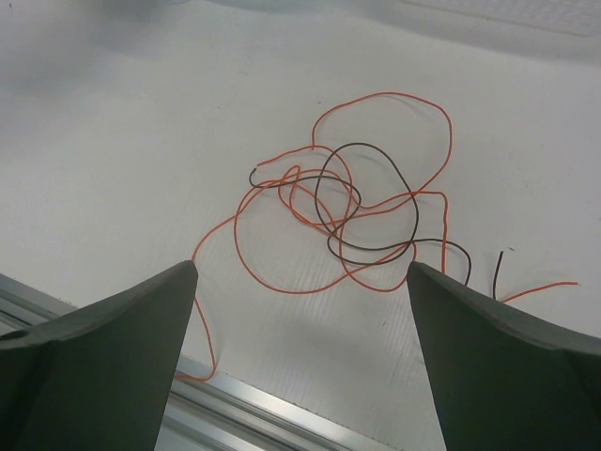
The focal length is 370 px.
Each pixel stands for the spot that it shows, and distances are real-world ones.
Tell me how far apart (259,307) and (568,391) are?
0.269 metres

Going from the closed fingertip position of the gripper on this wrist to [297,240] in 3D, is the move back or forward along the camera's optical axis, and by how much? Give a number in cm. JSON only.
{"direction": "forward", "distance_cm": 17.2}

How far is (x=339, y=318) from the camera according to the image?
0.304m

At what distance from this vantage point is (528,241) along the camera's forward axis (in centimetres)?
29.8

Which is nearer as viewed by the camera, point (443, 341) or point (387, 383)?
point (443, 341)

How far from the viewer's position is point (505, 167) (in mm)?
313

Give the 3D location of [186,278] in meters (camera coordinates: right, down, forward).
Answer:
(-0.044, 0.018, 0.140)

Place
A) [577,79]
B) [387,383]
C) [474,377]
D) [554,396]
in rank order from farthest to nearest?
[577,79], [387,383], [474,377], [554,396]

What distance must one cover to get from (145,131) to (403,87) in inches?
9.94

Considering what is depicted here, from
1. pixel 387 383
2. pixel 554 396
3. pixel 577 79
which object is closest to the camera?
pixel 554 396

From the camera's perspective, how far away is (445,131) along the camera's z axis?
1.069 ft

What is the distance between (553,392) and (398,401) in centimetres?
25.0

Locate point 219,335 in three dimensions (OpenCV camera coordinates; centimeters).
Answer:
(-7.0, 9.0, 31.2)

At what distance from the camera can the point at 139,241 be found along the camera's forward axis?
1.107 ft

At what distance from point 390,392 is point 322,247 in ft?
0.420

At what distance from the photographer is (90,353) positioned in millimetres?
78

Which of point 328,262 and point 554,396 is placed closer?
point 554,396

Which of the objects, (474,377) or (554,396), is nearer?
(554,396)

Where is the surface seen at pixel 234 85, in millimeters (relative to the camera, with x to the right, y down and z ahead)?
(-66, -143, 359)

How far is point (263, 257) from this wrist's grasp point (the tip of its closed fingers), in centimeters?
17.5

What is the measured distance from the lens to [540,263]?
0.294 meters

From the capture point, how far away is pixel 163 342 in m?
0.118

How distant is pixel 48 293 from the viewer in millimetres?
338

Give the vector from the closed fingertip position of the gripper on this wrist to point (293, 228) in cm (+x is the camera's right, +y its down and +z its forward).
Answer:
(-0.6, -1.9, 17.4)

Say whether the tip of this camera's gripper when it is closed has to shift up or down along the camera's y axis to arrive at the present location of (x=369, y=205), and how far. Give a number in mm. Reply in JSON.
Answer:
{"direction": "up", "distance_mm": 39}

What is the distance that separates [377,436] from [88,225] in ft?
1.037

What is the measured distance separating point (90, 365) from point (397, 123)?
0.313 m
